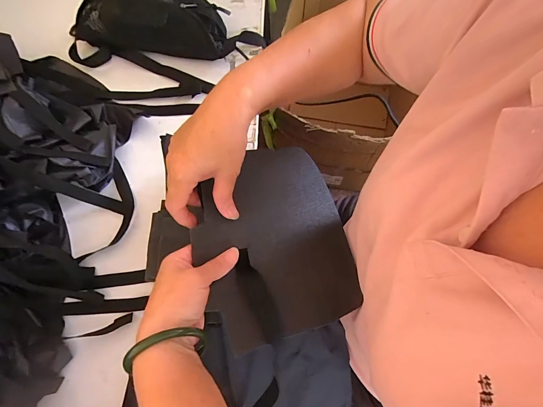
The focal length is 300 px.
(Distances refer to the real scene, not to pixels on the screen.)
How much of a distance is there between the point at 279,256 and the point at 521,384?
23.9 centimetres

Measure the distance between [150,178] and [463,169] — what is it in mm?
463

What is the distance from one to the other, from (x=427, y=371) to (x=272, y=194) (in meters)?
0.230

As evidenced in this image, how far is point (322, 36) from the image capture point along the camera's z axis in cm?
31.1

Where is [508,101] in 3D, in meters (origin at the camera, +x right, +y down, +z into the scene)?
(0.151, -0.065, 0.188)

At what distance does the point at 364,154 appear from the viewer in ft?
2.851

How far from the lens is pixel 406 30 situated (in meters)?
0.270

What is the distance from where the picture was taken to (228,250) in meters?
0.328

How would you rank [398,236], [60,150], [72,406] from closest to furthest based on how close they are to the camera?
[398,236], [72,406], [60,150]

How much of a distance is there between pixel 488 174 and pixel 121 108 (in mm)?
554

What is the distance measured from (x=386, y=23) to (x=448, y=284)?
0.811 ft

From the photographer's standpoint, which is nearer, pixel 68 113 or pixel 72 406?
pixel 72 406

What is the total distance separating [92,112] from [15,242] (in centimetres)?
25.0

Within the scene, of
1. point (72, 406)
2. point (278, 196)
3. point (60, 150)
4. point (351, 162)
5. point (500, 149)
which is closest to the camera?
point (500, 149)

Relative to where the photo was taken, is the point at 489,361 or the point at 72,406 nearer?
the point at 489,361

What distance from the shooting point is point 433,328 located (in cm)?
21.2

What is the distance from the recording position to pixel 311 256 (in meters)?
0.376

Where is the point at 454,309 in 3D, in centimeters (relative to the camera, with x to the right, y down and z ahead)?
(12.4, 7.2, 20.2)

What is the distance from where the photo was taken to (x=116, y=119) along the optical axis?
0.529 meters

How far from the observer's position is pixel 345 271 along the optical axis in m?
0.384

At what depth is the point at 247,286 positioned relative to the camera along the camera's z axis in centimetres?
33.6

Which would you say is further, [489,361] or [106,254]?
[106,254]

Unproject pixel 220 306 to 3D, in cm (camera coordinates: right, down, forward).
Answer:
(-5.5, 11.1, 32.1)
